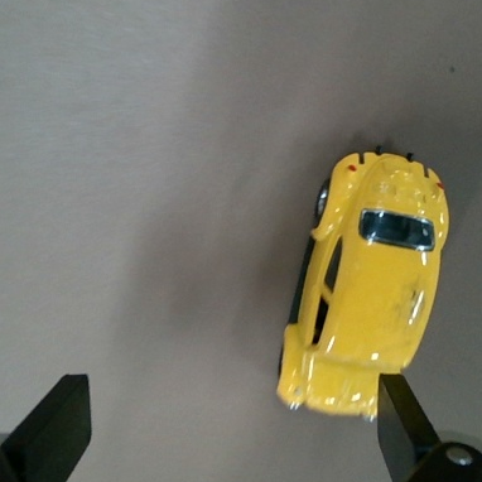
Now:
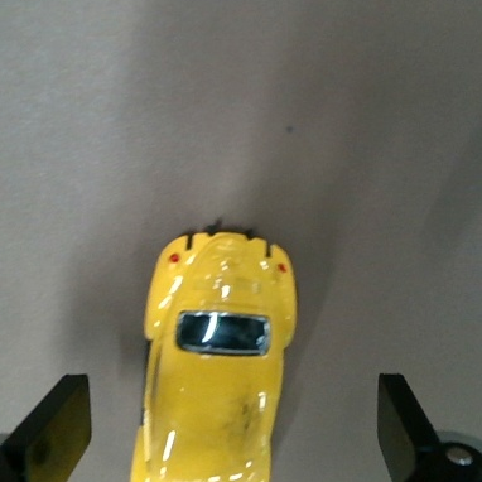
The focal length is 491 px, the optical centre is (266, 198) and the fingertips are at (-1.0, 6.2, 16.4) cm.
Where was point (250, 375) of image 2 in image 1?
[420, 266]
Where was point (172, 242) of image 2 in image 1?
[346, 157]
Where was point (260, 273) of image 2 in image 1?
[423, 187]
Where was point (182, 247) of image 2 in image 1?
[356, 161]
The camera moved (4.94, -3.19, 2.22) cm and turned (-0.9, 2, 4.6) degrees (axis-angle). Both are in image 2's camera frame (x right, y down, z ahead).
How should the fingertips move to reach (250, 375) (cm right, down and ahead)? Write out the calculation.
Same point in image 1: (420, 266)
Lens distortion: small
With the camera's turn undone = (420, 266) rotated by (0.9, -2, -4.6) degrees = (406, 246)
Parallax in x = 406 − 250 = 156 px
Pixels from centre = 406 − 266 = 140 px
Depth = (focal length × move right − pixels from centre × move ahead) ÷ parallax = (491 × 4.94 − 140 × 2.22) ÷ 156 = (2425.54 − 310.8) ÷ 156 = 2114.74 ÷ 156 = 13.6 cm
Right of the camera = (x − centre x) × depth ÷ focal length = (250 − 266) × 13.6 ÷ 491 = -0.4 cm
Down from the camera = (y − centre y) × depth ÷ focal length = (375 − 198) × 13.6 ÷ 491 = 4.9 cm
From the fingertips = (right, down, depth) − fingertips = (-0.4, 4.9, 13.6) − (-1.0, 6.2, 16.4) = (0.6, -1.3, -2.8) cm
Would closing now pinch that exact spot? maybe
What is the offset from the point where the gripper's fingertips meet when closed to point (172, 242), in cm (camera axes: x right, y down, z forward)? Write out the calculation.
Same point in image 1: (346, 157)
Lens distortion: small
With the camera's turn undone = (346, 157) rotated by (0.9, -2, -4.6) degrees = (325, 144)
Parallax in x = 325 − 172 = 153 px
Pixels from centre = 325 − 266 = 59 px
Depth = (focal length × move right − pixels from centre × move ahead) ÷ parallax = (491 × 4.94 − 59 × 2.22) ÷ 153 = (2425.54 − 130.98) ÷ 153 = 2294.56 ÷ 153 = 15.0 cm
Right of the camera = (x − centre x) × depth ÷ focal length = (172 − 266) × 15.0 ÷ 491 = -2.9 cm
Down from the camera = (y − centre y) × depth ÷ focal length = (242 − 198) × 15.0 ÷ 491 = 1.3 cm
From the fingertips = (right, down, depth) − fingertips = (-2.9, 1.3, 15.0) − (-1.0, 6.2, 16.4) = (-1.9, -4.9, -1.4) cm
Would closing now pinch that exact spot? no
